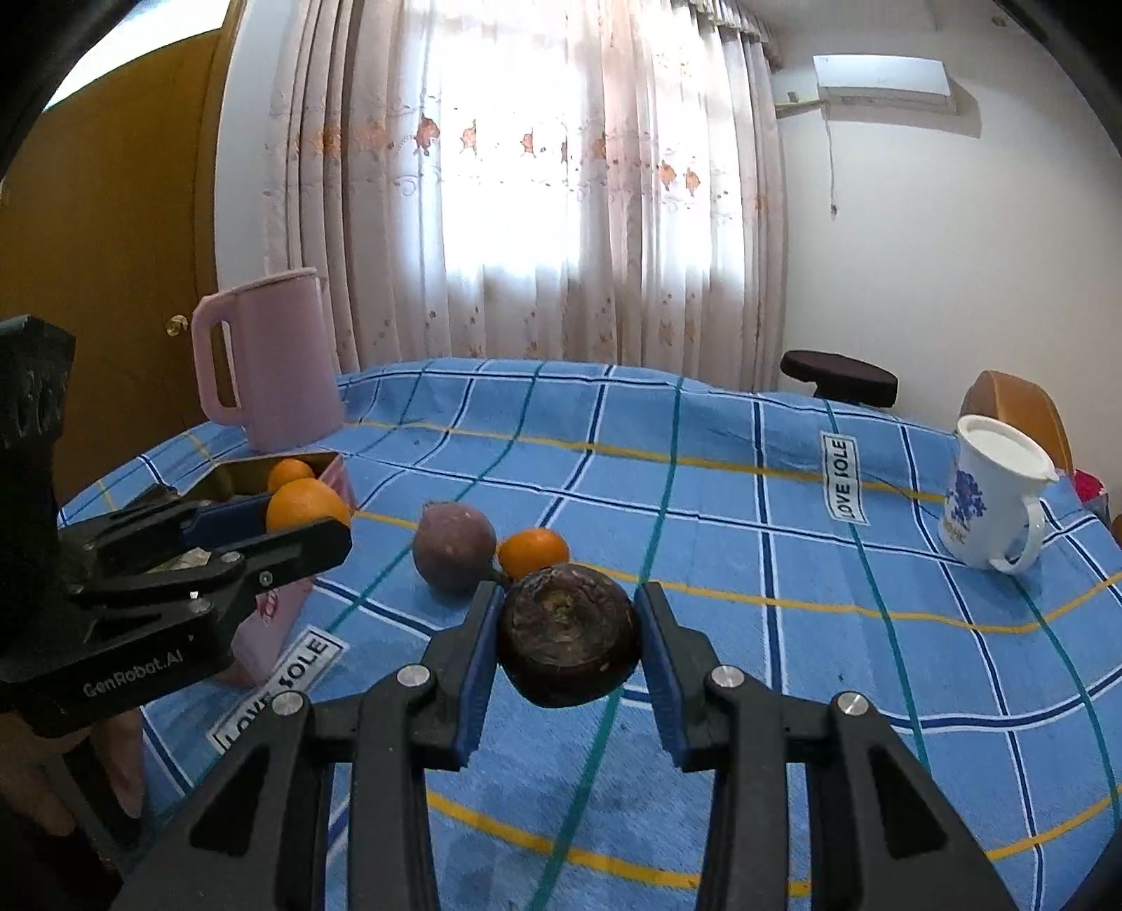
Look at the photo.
Tell me whether the dark round fruit near (566, 621) has to head closer to the camera or farther from the camera to reach the small orange near (527, 551).
farther
which direction in depth does the shrivelled brown fruit near (454, 542) travel to get to the dark round fruit near (566, 621): farther from the camera or closer to it?
closer
is the shrivelled brown fruit near (454, 542) more than 10 centimeters across
no
